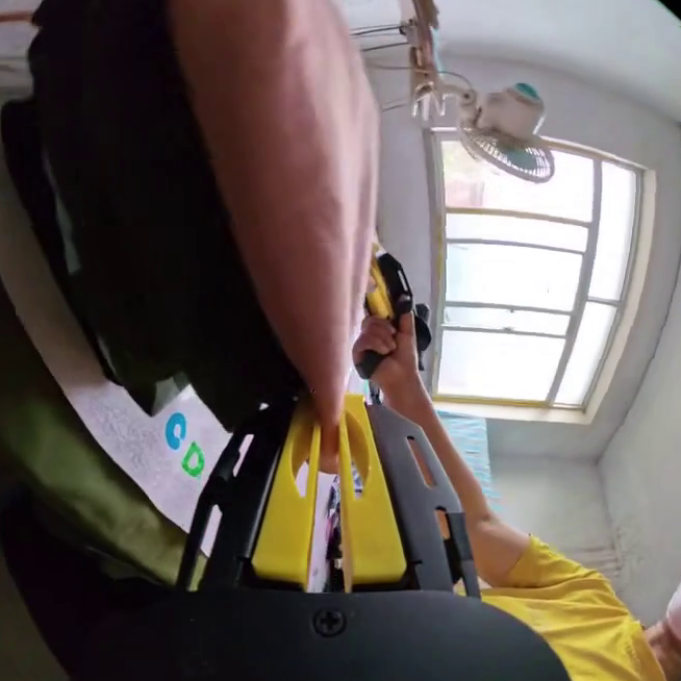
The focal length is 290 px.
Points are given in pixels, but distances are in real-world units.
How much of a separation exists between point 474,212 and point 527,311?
3.059 feet

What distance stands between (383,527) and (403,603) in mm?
23

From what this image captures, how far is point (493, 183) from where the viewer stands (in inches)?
73.15

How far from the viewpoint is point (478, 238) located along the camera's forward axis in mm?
2098

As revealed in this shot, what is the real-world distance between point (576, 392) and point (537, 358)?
614mm

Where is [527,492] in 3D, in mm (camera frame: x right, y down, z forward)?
(1899, 1386, 2296)

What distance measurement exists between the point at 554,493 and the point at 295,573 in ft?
10.978

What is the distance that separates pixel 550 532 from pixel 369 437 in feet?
10.316

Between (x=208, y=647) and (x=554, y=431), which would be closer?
(x=208, y=647)

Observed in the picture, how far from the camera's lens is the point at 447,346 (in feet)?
8.580

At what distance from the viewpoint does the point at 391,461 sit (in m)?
0.084

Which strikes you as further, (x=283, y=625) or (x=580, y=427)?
(x=580, y=427)

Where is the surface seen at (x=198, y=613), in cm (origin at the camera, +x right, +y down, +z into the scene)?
(-2.7, 5.0, 3.4)

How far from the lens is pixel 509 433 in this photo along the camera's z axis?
2550 mm

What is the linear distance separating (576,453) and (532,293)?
1.829 meters

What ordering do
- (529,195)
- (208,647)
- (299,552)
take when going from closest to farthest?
(208,647)
(299,552)
(529,195)

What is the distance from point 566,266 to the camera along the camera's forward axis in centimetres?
193.8

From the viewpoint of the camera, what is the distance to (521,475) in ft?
8.044

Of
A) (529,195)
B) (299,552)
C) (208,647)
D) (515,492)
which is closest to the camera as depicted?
(208,647)

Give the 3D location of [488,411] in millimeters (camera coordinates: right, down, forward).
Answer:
(1455, 635, 2587)

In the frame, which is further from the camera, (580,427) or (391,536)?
(580,427)

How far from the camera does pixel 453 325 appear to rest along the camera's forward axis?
2.505 metres

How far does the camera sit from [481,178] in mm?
1865
